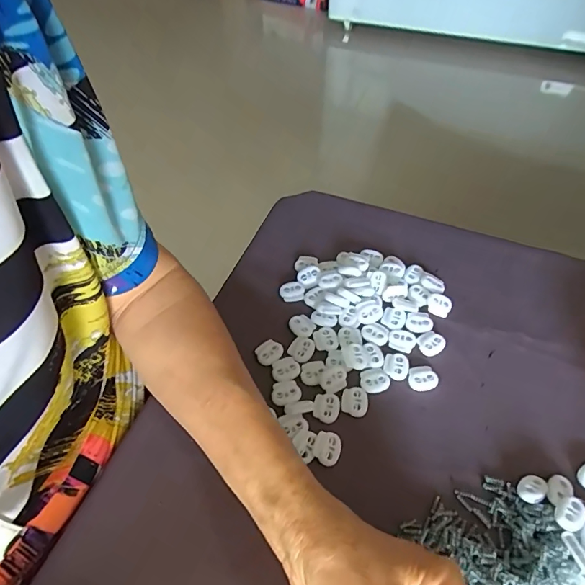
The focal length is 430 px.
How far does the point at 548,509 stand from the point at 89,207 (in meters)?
0.330

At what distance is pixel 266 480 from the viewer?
23.4 cm

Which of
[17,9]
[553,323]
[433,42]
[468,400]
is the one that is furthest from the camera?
[433,42]

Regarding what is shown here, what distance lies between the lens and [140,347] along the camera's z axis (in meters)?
0.313

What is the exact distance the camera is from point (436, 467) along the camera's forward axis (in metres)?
0.297

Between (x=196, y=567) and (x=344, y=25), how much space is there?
2559 millimetres

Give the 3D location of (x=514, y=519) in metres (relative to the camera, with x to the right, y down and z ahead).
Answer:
(0.140, 0.143, 0.273)

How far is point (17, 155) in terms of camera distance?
0.656ft

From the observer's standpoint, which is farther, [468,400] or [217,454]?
[468,400]

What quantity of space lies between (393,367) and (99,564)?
0.785 ft

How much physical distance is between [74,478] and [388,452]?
0.216m

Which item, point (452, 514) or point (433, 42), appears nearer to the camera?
point (452, 514)

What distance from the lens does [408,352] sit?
352 mm

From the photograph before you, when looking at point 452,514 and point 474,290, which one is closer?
point 452,514

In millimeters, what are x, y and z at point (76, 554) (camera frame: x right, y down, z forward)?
(-139, 169, 280)

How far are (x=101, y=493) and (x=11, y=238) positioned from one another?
197 mm

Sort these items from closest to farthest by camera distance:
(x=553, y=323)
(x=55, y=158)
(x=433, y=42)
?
(x=55, y=158), (x=553, y=323), (x=433, y=42)

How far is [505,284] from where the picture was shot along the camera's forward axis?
15.34 inches

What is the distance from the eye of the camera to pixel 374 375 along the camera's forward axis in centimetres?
33.4

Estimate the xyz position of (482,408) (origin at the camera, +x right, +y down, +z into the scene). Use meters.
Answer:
(0.142, 0.087, 0.325)

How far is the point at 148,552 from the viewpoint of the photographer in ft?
0.907

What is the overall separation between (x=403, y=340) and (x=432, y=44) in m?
2.071

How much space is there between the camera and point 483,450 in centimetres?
30.3
